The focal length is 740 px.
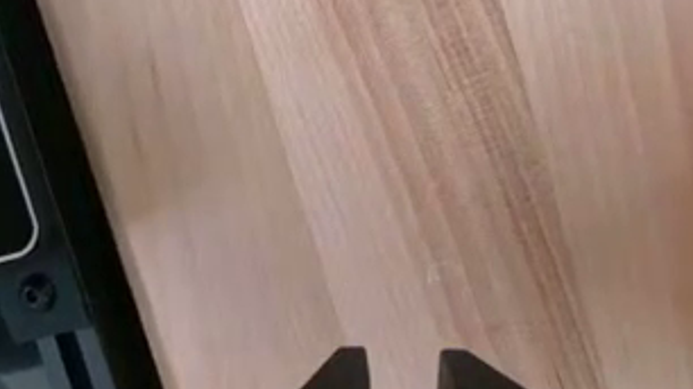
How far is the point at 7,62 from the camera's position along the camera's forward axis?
16.0 centimetres

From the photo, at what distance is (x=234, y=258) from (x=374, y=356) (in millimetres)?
35

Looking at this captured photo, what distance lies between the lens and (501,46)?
0.13 meters

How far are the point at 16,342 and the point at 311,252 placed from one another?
8.4 cm

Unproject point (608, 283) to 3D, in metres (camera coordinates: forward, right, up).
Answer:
(0.125, 0.045, -0.015)

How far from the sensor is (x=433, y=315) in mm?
137

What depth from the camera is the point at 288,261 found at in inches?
5.80

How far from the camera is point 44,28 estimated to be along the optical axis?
0.16 m

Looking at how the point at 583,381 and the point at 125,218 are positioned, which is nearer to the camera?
the point at 583,381

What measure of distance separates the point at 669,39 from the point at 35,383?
0.517 feet

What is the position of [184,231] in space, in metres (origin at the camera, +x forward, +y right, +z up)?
(0.156, -0.034, -0.008)

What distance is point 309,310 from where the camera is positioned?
0.15 meters

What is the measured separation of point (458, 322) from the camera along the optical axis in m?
0.14

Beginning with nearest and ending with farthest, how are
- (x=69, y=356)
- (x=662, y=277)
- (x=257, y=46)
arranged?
1. (x=662, y=277)
2. (x=257, y=46)
3. (x=69, y=356)

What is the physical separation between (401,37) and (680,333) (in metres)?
0.07

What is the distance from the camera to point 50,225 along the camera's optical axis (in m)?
0.15

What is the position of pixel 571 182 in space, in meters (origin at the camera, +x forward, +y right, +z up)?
(0.125, 0.038, 0.002)

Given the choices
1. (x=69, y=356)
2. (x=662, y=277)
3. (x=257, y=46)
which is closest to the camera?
(x=662, y=277)

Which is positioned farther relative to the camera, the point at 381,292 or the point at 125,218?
the point at 125,218

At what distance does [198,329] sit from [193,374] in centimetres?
1.1

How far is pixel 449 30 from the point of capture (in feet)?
0.42

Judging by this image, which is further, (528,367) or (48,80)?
(48,80)

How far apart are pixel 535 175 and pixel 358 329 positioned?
0.148ft
